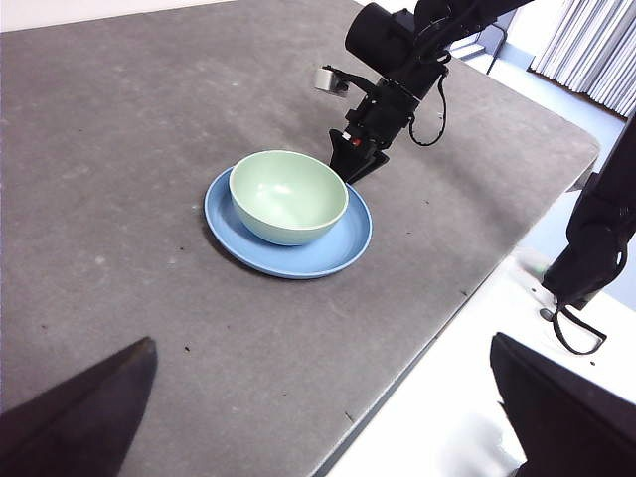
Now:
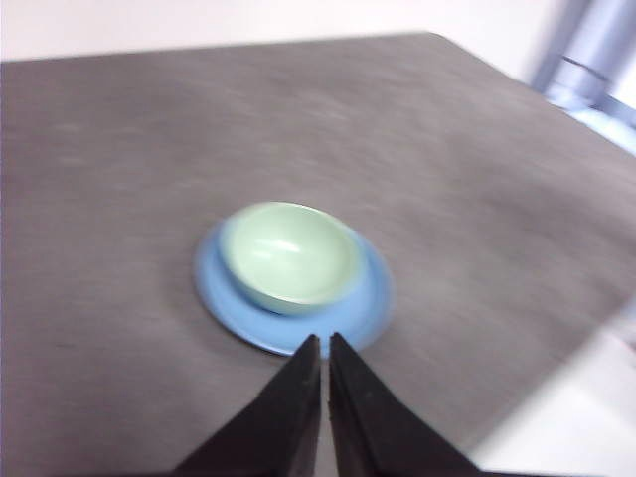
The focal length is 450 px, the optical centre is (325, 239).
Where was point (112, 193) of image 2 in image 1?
out of view
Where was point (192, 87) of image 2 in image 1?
[70, 67]
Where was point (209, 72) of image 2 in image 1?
[87, 48]
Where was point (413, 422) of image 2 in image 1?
on the gripper
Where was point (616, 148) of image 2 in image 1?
[508, 90]
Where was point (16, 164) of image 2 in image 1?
out of view
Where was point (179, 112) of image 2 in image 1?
[58, 96]
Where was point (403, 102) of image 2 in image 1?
[303, 64]
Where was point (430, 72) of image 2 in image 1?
[327, 29]
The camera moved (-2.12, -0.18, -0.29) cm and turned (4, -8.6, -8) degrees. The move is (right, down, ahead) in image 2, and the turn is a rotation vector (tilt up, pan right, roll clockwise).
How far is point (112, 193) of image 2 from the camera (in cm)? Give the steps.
Match in image 1: out of view, so can't triangulate
Depth ≈ 54.2 cm
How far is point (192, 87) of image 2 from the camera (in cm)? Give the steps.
Match in image 1: (70, 67)
Lens distortion: small
With the camera's turn undone = (70, 67) rotated by (-4, 8.6, 8) degrees = (179, 86)
Disparity in x = 179 - 192 = -13 px
Pixels from centre = 179 - 325 = -146 px
Depth = (focal length × move right - pixels from centre × move ahead) / disparity = (450 × (-2.12) - (-146) × (-0.29)) / (-13) = (-954 - 42.34) / (-13) = -996.34 / (-13) = 76.6 cm
